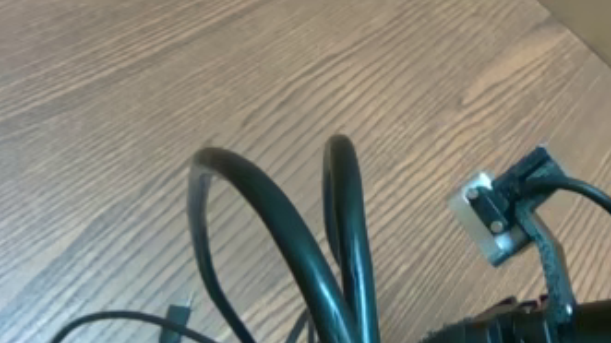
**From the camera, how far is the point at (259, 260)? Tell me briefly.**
The camera is 458 millimeters from the point at (259, 260).

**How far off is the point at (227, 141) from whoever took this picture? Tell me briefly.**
506 millimeters from the camera.

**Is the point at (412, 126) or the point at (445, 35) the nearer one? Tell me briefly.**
The point at (412, 126), by the look of it.

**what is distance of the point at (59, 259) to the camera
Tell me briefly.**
415 millimeters.

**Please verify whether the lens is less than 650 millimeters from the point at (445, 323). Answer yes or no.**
yes

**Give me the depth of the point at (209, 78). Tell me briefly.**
533 millimeters.

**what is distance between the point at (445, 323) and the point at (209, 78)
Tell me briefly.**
approx 288 millimeters

